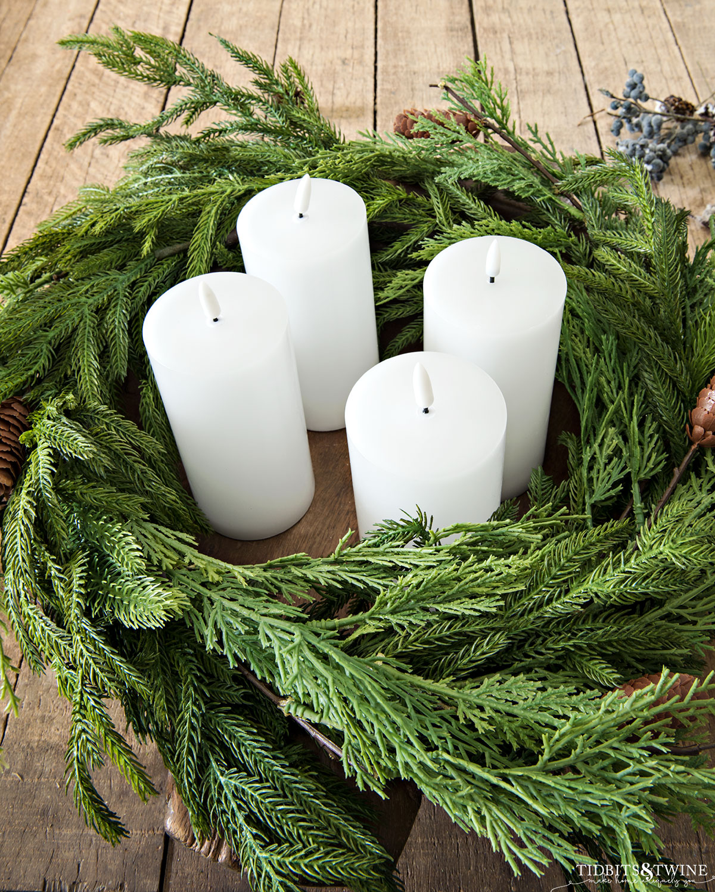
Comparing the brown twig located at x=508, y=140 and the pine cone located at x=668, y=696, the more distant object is the brown twig.
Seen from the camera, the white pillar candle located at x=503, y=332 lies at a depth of 23 in.
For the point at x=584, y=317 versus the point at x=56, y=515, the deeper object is the point at x=584, y=317.
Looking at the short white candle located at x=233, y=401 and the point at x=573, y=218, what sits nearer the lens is the short white candle located at x=233, y=401.
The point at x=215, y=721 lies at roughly 21 in from the camera.
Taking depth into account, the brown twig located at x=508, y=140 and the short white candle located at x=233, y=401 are 9 in apart.
